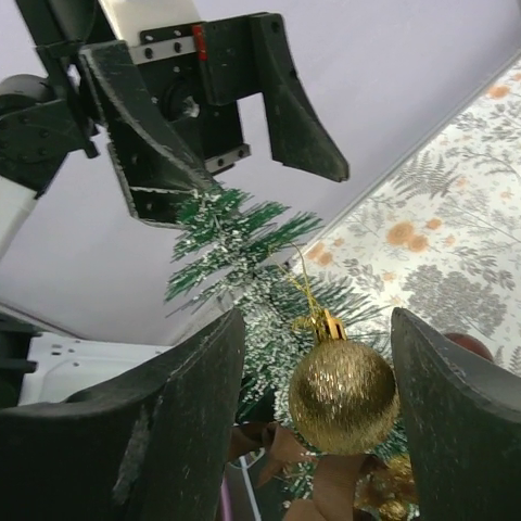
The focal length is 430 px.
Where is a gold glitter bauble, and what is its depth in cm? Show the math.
Pixel: (343, 390)
Opposite edges: (344, 340), (344, 454)
Size in pixels = 454 − 340 = 114 px
Real size ≈ 3.5 cm
Distance = focal length × real size / size in pixels = 430 × 3.5 / 114 = 13.2 cm
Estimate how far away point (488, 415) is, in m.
0.06
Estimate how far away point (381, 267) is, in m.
0.66
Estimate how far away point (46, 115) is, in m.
0.29
